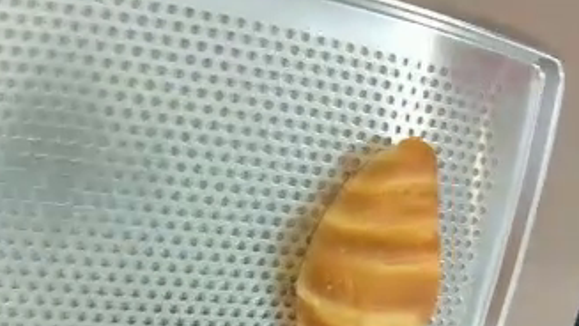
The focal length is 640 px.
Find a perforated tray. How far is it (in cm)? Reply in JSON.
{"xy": [54, 151], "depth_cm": 27.7}
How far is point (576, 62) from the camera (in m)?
0.341
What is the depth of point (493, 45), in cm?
31.7
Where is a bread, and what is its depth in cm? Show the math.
Pixel: (369, 280)
Endpoints: (298, 276), (440, 276)
Size in pixels = 440 - 298 = 142 px
Actual size ≈ 6.8 cm
Distance = focal length × actual size / size in pixels = 640 × 6.8 / 142 = 30.6 cm
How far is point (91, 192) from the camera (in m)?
0.286
